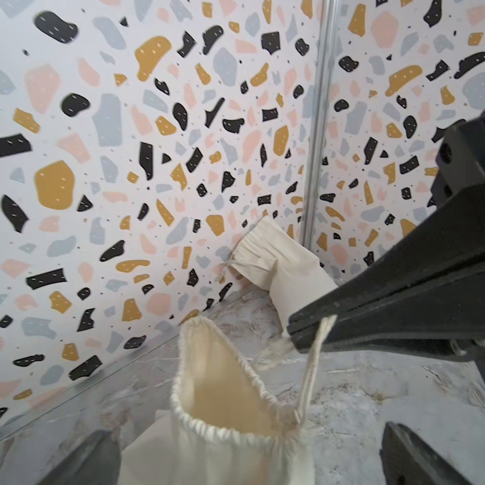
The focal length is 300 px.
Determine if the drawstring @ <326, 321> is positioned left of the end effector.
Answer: No.
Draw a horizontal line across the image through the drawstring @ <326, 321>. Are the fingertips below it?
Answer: Yes.
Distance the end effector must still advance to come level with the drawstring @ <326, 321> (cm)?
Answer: About 3.1cm along the axis.
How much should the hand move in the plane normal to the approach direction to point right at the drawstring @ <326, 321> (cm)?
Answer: Move 2.8cm to the right and 2.1cm up.
